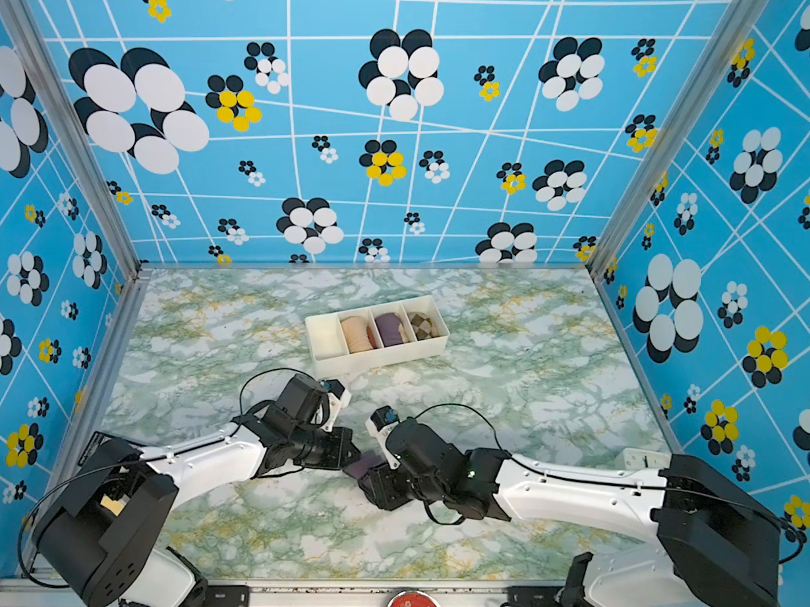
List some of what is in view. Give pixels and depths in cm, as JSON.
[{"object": "white divided organizer tray", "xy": [346, 339], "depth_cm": 100.4}, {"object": "pink rolled sock", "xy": [360, 338], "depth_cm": 101.7}, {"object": "purple rolled sock", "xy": [388, 324], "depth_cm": 104.8}, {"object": "brown patterned rolled sock", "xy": [423, 328], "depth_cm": 103.9}]
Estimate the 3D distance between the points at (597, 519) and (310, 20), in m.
0.85
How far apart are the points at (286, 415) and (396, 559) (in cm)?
32.7
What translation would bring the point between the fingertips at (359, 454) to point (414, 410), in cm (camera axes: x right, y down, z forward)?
11.6, -5.5, 11.2
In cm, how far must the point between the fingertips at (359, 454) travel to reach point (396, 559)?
17.7
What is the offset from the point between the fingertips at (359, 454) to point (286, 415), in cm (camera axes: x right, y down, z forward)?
-11.5, -10.3, -15.7
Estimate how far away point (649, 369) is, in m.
1.07
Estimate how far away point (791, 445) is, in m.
0.74
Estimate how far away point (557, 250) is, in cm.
122.3
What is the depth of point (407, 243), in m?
1.22
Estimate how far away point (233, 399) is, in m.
0.99
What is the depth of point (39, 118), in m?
0.89
